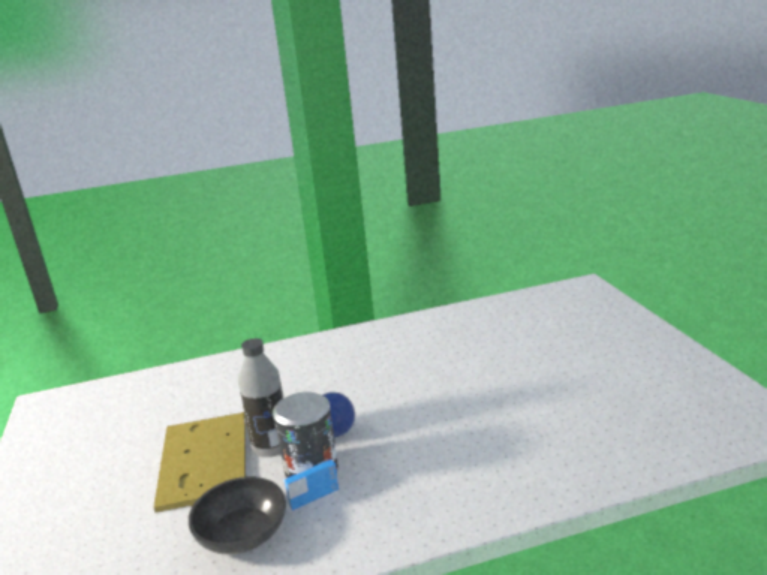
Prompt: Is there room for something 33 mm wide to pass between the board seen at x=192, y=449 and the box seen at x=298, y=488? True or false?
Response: True

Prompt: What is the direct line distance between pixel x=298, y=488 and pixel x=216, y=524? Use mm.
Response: 111 mm

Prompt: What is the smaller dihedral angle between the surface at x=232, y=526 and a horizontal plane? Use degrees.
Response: 0°

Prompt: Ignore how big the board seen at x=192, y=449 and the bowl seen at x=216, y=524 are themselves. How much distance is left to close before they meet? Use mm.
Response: 15 mm

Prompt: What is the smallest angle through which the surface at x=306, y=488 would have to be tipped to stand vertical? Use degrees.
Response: 0°

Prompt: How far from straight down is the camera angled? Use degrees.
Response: 65°

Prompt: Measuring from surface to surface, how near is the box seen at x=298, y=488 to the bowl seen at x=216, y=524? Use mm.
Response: 7 mm

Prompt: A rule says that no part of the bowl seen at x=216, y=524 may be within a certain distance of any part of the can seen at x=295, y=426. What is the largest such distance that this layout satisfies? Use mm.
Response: 33 mm

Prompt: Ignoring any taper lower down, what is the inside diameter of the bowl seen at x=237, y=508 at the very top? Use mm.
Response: 110 mm

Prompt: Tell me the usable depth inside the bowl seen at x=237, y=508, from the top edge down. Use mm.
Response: 32 mm

